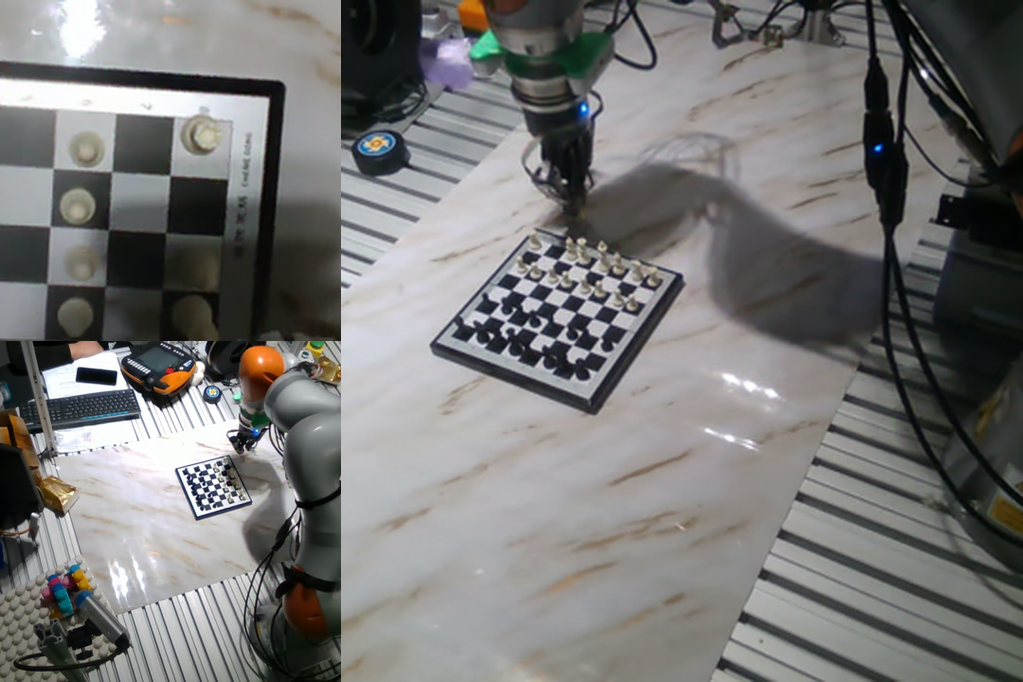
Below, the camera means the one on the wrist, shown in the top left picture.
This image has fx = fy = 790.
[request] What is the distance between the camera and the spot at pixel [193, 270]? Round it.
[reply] Roughly 31 centimetres.
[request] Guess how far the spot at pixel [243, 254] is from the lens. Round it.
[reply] Roughly 31 centimetres.
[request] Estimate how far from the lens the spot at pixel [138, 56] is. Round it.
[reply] Roughly 31 centimetres.
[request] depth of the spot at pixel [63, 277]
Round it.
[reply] Roughly 30 centimetres.
